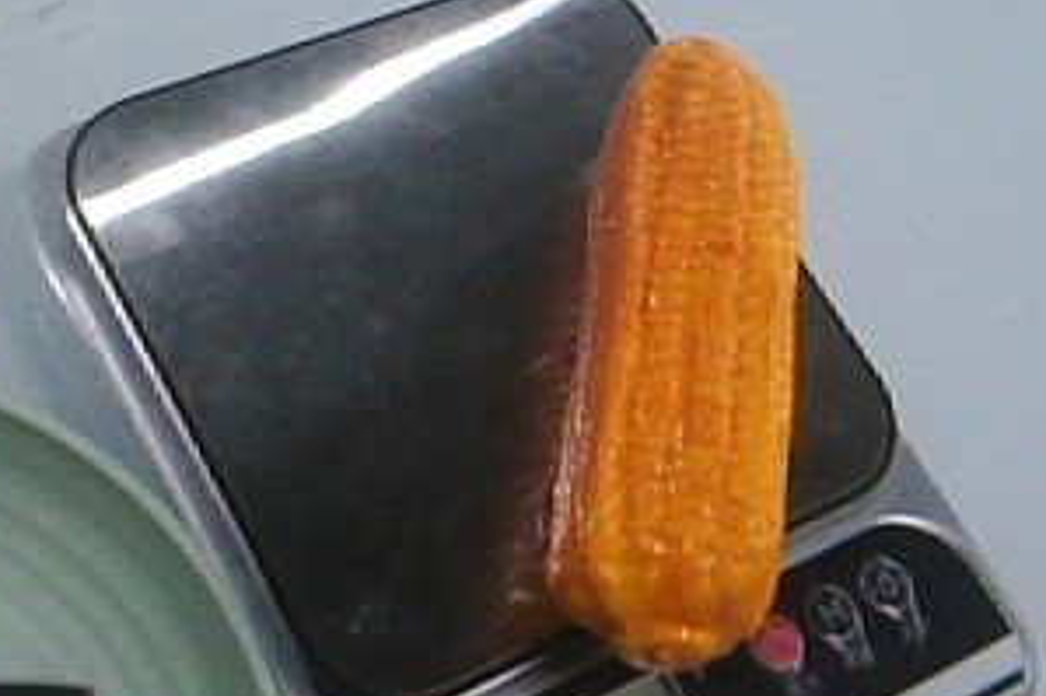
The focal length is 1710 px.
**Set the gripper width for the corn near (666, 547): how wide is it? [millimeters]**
I'd say 39 mm.

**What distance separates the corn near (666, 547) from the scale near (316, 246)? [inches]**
About 4.0 in, straight-line.

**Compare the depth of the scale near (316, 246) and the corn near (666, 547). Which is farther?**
Farther: the scale

